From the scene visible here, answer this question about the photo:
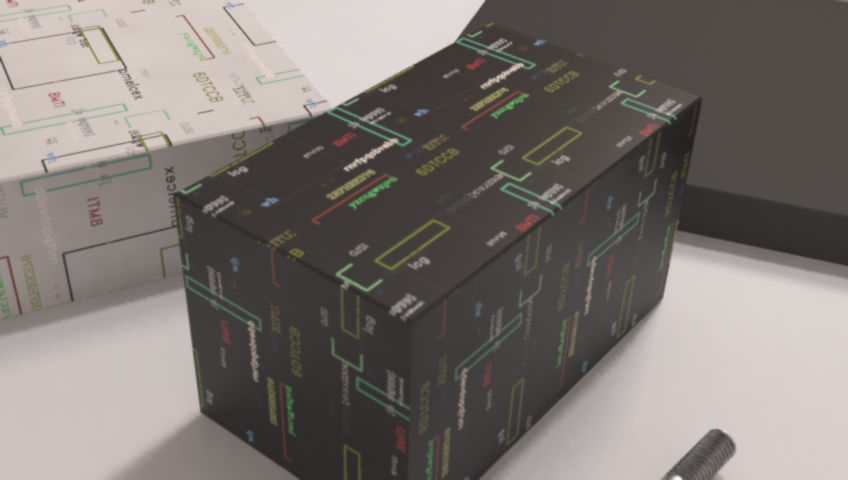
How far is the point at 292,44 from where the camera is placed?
21.47 inches

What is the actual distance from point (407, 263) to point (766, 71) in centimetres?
28.0

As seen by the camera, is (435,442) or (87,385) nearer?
(435,442)

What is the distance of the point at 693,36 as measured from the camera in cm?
51.6

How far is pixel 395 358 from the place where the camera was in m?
0.262

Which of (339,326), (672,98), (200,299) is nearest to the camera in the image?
(339,326)

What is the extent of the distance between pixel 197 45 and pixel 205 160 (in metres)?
0.069

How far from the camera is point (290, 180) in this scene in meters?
0.298

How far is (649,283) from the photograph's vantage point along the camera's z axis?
37.2 cm

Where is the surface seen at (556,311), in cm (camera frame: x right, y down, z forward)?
(3.8, 2.0, 31.7)

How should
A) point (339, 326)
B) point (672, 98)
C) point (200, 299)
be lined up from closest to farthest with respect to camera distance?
point (339, 326), point (200, 299), point (672, 98)

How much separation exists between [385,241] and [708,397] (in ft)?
0.440

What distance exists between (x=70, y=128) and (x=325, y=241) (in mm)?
138

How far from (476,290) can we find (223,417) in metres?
0.102

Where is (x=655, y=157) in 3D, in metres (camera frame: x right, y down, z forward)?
(0.069, -0.025, 0.331)

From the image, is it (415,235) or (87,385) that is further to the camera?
(87,385)

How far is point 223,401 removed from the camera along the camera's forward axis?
326 millimetres

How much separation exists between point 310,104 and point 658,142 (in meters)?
0.126

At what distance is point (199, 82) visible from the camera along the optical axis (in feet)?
1.309

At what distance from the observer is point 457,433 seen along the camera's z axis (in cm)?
29.5

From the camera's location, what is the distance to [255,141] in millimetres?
378

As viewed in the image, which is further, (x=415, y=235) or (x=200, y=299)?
(x=200, y=299)

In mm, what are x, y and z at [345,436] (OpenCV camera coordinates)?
(-21, 52, 292)
